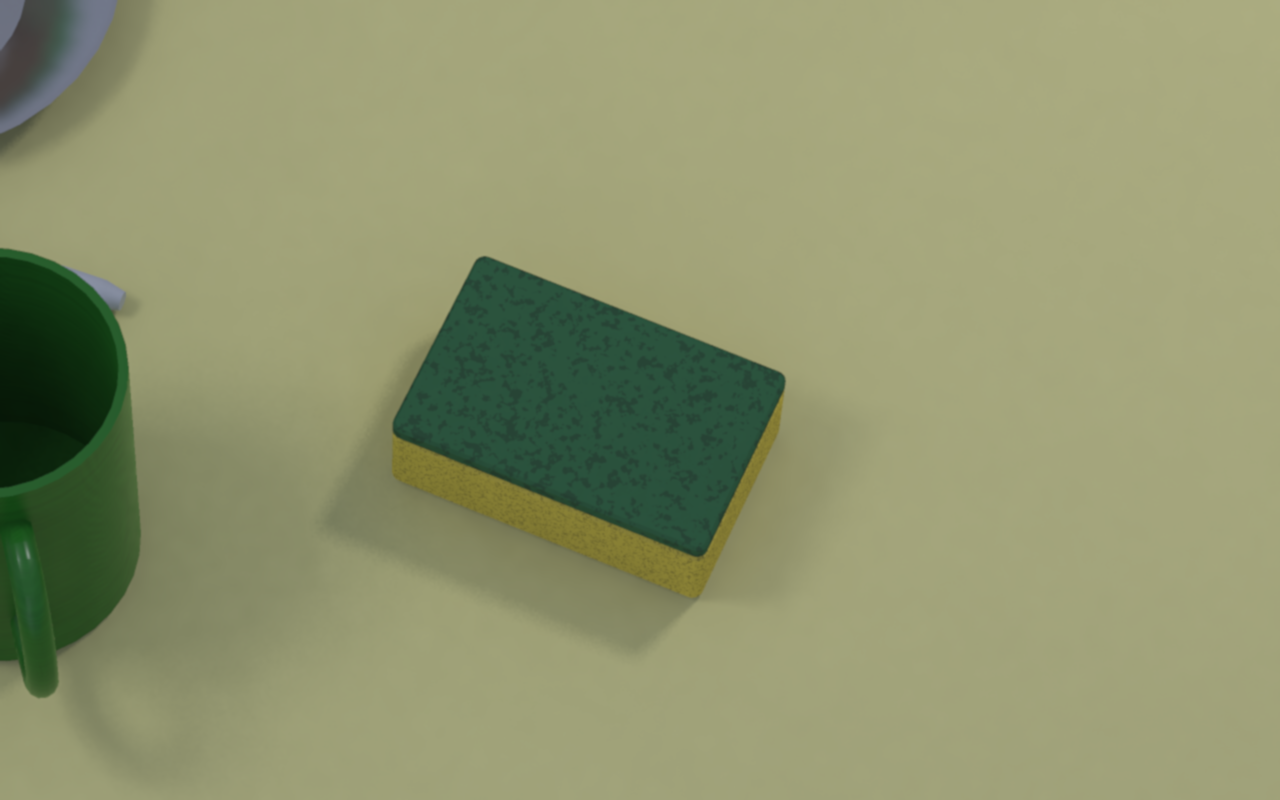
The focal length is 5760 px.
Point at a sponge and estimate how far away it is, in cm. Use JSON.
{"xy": [587, 426], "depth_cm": 179.1}
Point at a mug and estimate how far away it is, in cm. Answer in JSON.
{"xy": [42, 427], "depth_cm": 181.6}
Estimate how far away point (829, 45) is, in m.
1.903
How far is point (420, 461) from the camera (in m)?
1.800
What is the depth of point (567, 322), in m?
1.809
